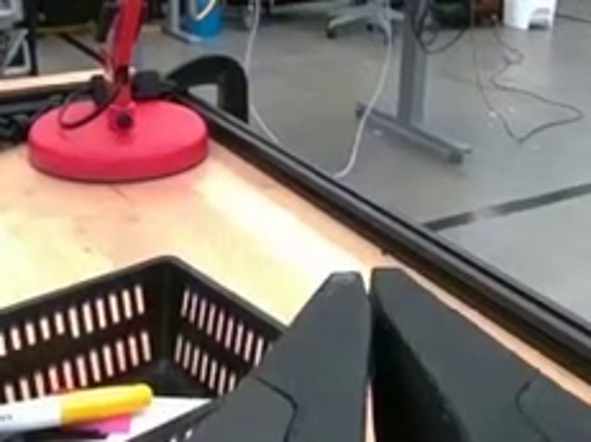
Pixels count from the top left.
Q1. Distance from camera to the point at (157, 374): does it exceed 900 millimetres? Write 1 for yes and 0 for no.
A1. 0

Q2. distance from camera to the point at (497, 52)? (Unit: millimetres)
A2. It's 4449 millimetres away.

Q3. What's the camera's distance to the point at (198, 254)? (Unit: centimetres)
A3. Somewhere near 52.7 centimetres.

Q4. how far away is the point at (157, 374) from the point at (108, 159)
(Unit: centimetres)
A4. roughly 26.5 centimetres

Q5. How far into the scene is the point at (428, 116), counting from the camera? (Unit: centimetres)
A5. Looks like 343.7 centimetres.

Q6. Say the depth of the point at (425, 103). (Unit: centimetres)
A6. The camera is 358.3 centimetres from the point at (425, 103).

